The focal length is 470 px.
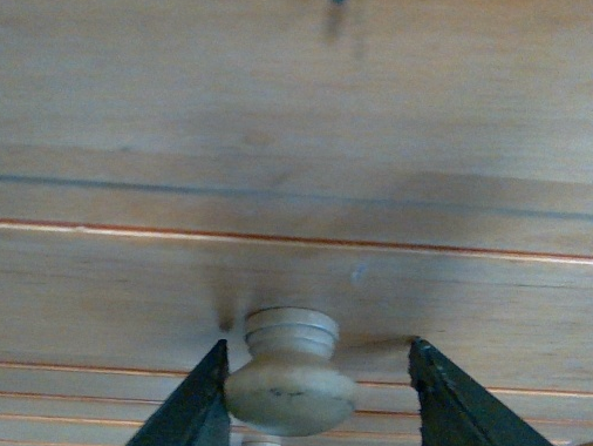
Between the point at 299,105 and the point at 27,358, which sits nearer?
the point at 299,105

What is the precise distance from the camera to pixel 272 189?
2.37 inches

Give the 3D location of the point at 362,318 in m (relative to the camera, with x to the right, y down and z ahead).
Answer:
(0.013, 0.018, 0.090)

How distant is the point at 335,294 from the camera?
0.081 meters

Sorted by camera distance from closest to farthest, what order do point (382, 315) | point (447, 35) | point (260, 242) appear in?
point (447, 35)
point (260, 242)
point (382, 315)

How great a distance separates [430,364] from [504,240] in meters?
0.030

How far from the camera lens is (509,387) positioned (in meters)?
0.123

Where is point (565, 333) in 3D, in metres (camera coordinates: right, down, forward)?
(0.054, 0.022, 0.094)

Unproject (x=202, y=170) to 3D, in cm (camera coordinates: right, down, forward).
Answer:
(-1.2, -0.6, 5.8)

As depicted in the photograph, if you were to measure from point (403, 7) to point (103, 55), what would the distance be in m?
0.030

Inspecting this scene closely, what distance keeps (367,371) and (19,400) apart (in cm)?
11.7

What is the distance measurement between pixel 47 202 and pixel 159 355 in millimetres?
56

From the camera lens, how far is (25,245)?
6.6 cm

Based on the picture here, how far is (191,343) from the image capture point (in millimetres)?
100

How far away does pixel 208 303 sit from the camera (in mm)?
85

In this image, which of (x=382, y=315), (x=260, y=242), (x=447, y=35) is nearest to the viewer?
(x=447, y=35)

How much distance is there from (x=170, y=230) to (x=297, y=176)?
0.067 ft

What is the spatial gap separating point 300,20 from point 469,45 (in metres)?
0.017

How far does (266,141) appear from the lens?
55 millimetres

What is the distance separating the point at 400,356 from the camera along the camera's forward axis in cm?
10.6

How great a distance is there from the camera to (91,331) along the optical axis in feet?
0.304

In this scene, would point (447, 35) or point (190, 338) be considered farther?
point (190, 338)
